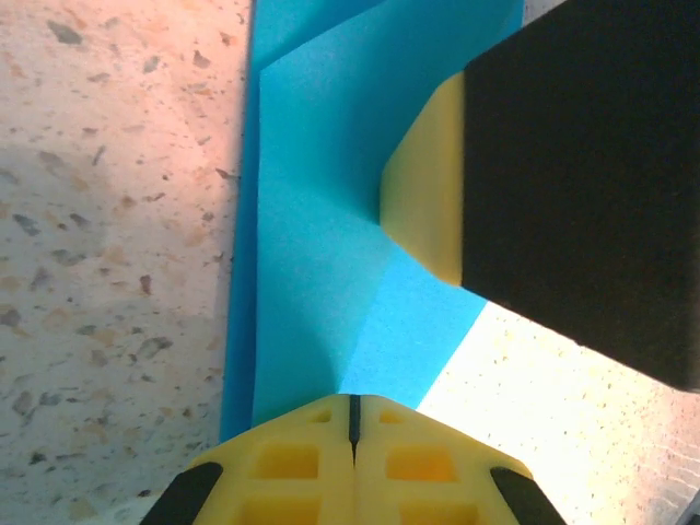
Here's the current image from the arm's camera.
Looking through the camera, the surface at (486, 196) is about 7 centimeters away.
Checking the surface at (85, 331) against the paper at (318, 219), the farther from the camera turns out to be the paper at (318, 219).
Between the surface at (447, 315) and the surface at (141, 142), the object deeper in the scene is the surface at (447, 315).
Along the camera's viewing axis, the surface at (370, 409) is 8 centimeters out.
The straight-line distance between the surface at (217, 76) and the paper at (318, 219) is 4 centimeters.
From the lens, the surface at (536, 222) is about 6 centimeters away.
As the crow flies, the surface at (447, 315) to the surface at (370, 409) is 6 centimeters.
